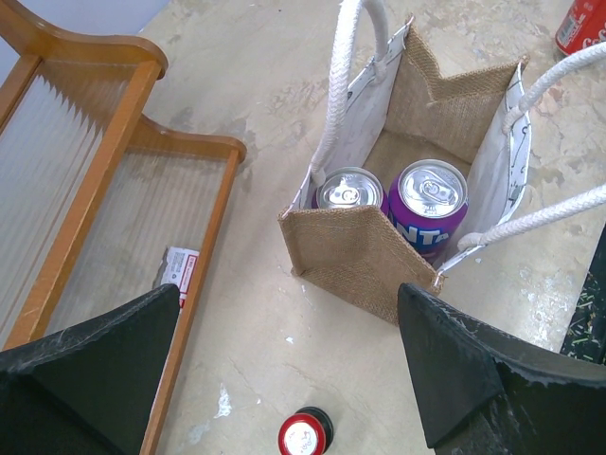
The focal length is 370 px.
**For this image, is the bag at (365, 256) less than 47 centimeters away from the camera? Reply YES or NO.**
YES

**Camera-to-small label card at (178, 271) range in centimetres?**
39.3 centimeters

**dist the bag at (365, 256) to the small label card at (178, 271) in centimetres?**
20.2 centimeters

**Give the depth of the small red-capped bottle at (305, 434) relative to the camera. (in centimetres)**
27.1 centimeters

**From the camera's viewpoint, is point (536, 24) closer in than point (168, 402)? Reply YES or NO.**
NO

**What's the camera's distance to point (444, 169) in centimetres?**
30.2 centimeters

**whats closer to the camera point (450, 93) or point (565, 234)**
point (450, 93)

